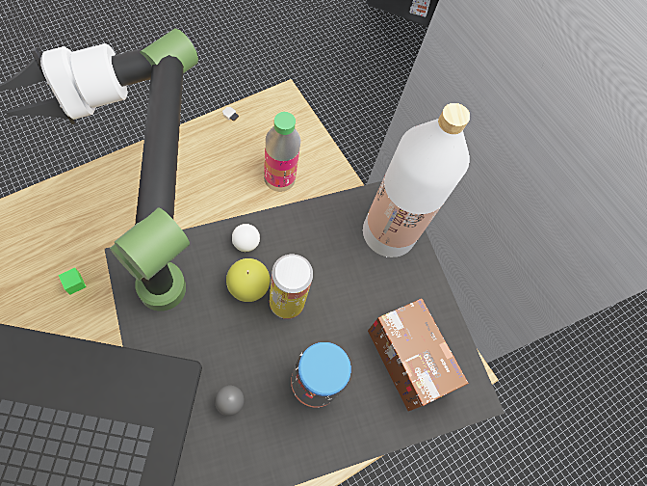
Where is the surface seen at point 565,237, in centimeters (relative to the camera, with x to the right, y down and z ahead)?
(45.6, -1.0, 103.2)

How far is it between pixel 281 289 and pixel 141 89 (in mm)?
1535

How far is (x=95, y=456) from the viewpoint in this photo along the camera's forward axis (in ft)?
2.225

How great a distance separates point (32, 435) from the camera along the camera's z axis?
0.679 meters

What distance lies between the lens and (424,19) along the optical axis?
7.288 ft

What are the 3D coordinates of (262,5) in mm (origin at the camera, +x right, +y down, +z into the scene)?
(-250, -964, 2161)

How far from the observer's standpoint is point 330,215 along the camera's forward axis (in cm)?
87.0

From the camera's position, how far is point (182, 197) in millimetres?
852

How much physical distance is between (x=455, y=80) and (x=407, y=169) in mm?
544

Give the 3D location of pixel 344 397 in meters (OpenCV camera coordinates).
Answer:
(0.029, 0.219, 0.760)

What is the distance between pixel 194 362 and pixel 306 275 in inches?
8.34

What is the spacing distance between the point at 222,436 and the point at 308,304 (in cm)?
22.2

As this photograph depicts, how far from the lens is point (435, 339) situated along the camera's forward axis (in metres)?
0.730

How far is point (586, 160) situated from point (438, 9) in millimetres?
408

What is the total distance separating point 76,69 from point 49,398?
431 mm

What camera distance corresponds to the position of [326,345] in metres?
0.666

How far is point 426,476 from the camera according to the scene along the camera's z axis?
5.035 ft

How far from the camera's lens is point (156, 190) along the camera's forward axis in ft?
1.859
